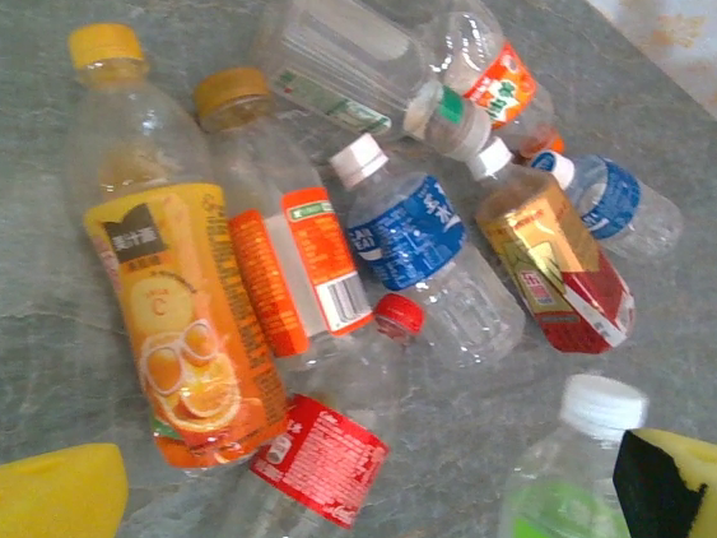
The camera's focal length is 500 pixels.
Using depth, how far is the red-label bottle at 317,454 from the orange bottle at 171,307? Measure in centimeters.
=> 10.0
distance camera the orange bottle at 171,307
Measure in centimeters.
=> 21.4
The spot at 662,129 vs the spot at 113,361, which is nearer the lens?
=> spot at 113,361
